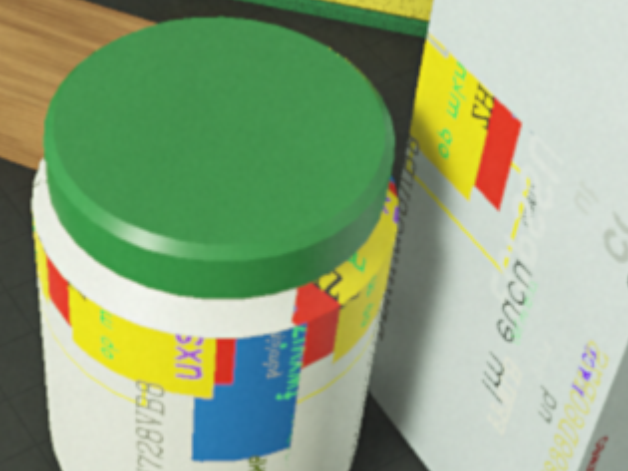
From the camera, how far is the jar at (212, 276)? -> About 0.26 m from the camera.
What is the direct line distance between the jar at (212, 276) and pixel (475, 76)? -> About 0.06 m.
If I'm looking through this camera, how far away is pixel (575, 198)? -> The depth is 0.26 m.
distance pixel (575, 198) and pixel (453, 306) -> 0.06 m
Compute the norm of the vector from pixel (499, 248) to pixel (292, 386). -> 0.05 m
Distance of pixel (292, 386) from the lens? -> It's 0.28 m away.
